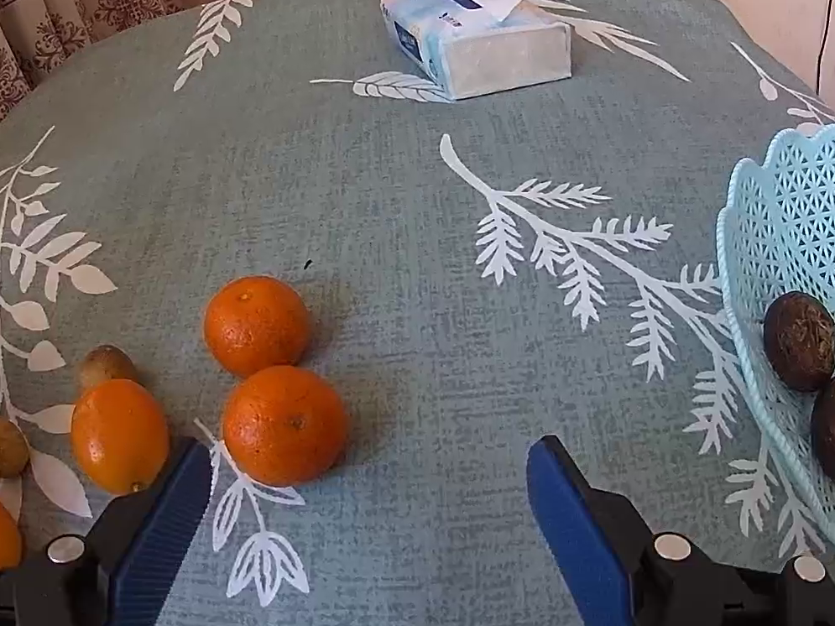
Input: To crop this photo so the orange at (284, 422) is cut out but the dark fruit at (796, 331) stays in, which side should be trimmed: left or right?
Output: left
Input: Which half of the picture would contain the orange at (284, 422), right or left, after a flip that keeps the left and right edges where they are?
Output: left
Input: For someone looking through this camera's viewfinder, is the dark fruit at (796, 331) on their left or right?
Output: right
